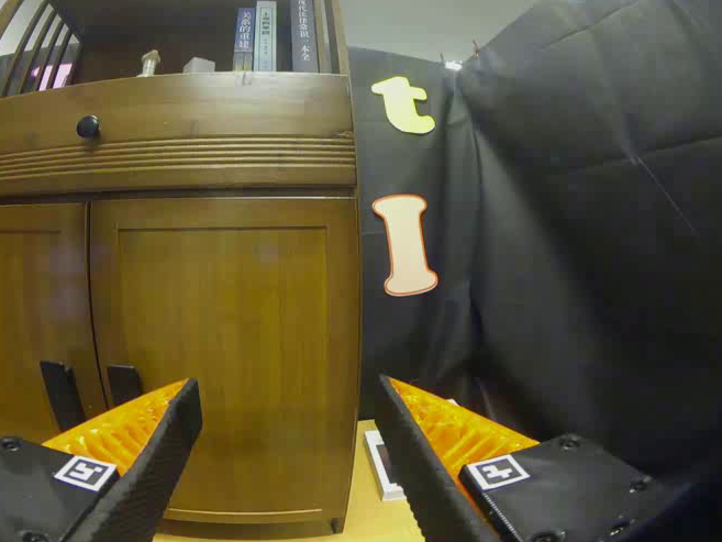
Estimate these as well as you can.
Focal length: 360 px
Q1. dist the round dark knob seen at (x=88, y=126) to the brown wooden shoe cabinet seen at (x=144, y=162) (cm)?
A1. 7.7 cm

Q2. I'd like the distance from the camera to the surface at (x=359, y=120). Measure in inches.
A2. 38.7 in

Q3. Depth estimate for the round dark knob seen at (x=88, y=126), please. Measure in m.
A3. 0.236 m

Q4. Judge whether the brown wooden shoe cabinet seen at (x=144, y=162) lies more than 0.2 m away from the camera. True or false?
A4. True

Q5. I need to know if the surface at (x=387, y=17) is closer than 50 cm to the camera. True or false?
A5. False

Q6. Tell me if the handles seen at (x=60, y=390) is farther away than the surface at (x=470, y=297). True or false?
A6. False

